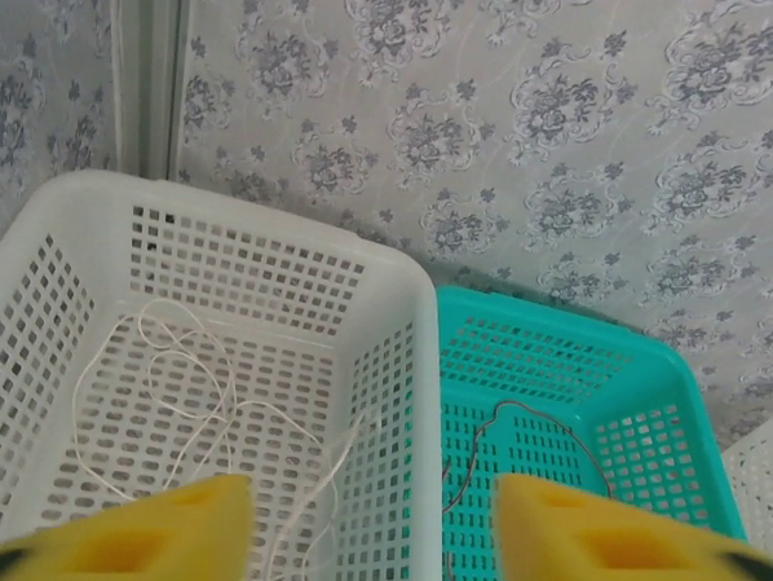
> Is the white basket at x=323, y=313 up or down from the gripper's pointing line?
Down.
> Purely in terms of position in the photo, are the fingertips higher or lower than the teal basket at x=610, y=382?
Lower.
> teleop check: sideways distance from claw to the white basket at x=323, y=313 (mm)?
Left by 38 mm.
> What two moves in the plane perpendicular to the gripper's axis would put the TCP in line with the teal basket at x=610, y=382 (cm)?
Right by 21.9 cm; down by 18.5 cm.
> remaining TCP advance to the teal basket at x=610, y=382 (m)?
0.321 m.
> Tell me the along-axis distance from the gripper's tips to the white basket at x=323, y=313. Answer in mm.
295 mm.
